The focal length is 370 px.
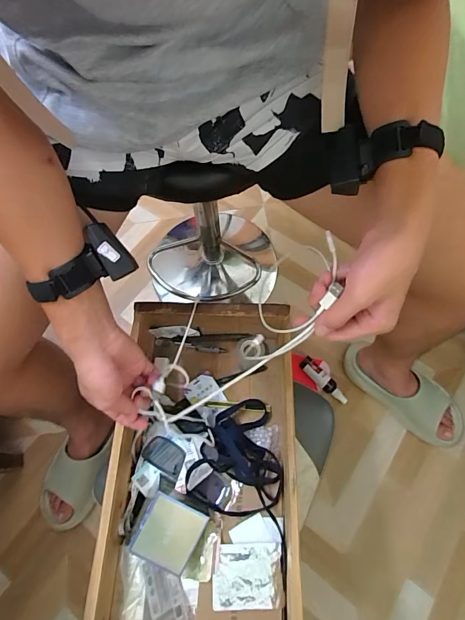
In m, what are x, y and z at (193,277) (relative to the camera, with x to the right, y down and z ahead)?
(-0.125, -0.113, 1.154)

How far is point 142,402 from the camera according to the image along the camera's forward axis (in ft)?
1.68

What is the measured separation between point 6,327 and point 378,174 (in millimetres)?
458

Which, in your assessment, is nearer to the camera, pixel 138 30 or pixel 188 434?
pixel 138 30

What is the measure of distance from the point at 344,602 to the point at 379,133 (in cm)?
93.2

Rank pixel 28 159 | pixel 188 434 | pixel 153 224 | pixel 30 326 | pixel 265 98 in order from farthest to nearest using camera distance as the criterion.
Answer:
pixel 153 224 → pixel 188 434 → pixel 30 326 → pixel 265 98 → pixel 28 159

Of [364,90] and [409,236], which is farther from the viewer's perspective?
[364,90]

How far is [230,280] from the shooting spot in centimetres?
113.4

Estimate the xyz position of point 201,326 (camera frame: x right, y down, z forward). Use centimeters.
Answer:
(-5.4, 2.2, 64.8)

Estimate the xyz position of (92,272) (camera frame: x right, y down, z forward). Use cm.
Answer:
(-15.9, -4.6, 41.4)

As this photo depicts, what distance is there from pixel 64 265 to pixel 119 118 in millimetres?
181

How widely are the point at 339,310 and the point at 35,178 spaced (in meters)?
0.33

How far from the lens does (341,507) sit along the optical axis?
3.080 ft

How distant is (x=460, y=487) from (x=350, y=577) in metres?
0.33

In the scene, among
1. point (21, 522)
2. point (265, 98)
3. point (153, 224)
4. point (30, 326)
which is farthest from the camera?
point (153, 224)

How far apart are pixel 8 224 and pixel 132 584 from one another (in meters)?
0.47

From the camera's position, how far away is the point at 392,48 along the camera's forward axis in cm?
35.0

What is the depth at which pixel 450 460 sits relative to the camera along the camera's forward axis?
936mm

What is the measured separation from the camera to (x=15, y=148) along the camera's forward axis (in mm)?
335

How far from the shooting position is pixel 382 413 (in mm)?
987

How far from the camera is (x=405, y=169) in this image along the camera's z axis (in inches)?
13.38

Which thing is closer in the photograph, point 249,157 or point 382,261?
point 382,261

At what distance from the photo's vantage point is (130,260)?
1.407 feet
